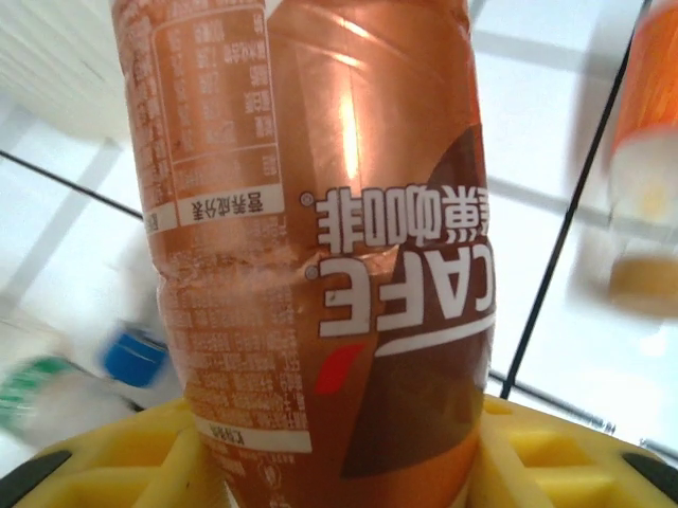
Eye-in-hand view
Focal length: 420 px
is the blurred blue cap at (x=132, y=355) down or up from the brown bottle in the photo? one word answer

down

Taking the brown bottle as the fixed target, in which direction, right or left, must the blurred blue cap at (x=132, y=355) travel within the frame?

right

Would the blurred blue cap at (x=132, y=355) be too wide to fit between fingers spread 4 cm apart?

no

Does the blurred blue cap at (x=132, y=355) lie closer to the camera than the brown bottle, or farther from it?

farther

